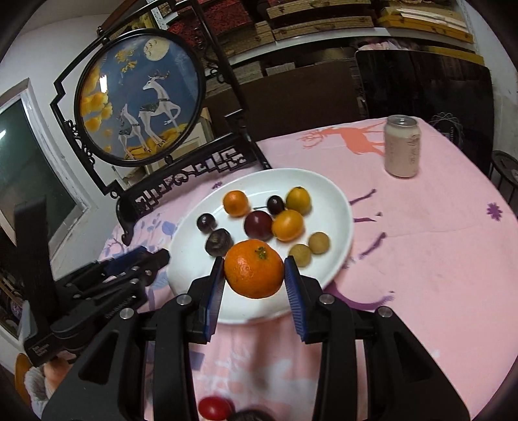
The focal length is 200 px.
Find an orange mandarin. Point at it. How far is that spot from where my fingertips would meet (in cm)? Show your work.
Where the fingertips would meet: at (257, 266), depth: about 12.9 cm
Orange mandarin: at (254, 268), depth: about 10.8 cm
Forward = object depth - fingertip depth = 10.8 - 12.9 = -2.1 cm
Right of the fingertips: about -0.2 cm
Down from the fingertips: about -0.5 cm
Straight-line distance = sqrt(forward^2 + right^2 + down^2) = sqrt((-2.1)^2 + (-0.2)^2 + (-0.5)^2) = 2.2 cm
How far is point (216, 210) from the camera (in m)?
0.340
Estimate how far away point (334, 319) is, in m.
0.061
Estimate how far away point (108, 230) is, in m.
1.062
